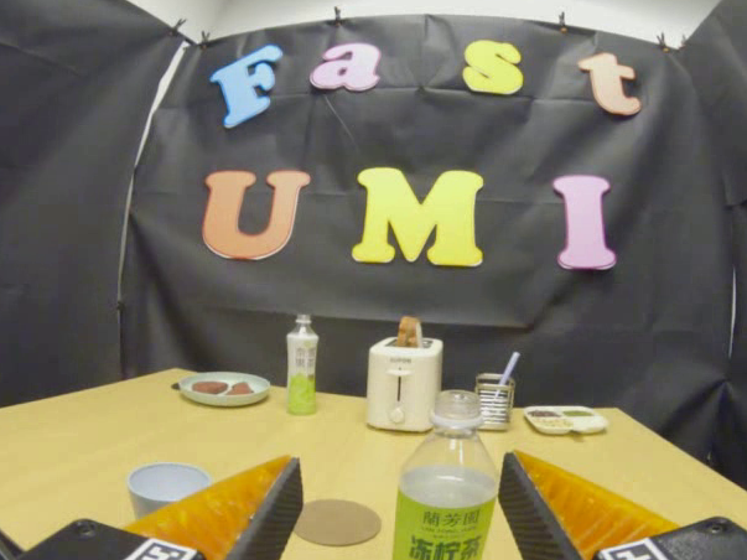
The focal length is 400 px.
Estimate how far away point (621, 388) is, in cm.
87.5
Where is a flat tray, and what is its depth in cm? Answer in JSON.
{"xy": [565, 419], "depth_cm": 66.3}
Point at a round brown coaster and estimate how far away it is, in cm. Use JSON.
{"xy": [337, 522], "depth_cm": 33.9}
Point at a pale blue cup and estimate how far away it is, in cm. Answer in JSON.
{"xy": [166, 487], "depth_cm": 24.4}
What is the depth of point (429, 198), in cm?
97.3
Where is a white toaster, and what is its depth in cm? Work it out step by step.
Pixel: (403, 383)
Edge pixels: (367, 382), (439, 386)
Size in the image = sqrt((439 - 367)^2 + (386 - 382)^2) = 72 px
Physical size ≈ 12.0 cm
Depth = focal length * physical size / size in the image = 400 * 12.0 / 72 = 66.7 cm
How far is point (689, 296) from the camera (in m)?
0.822
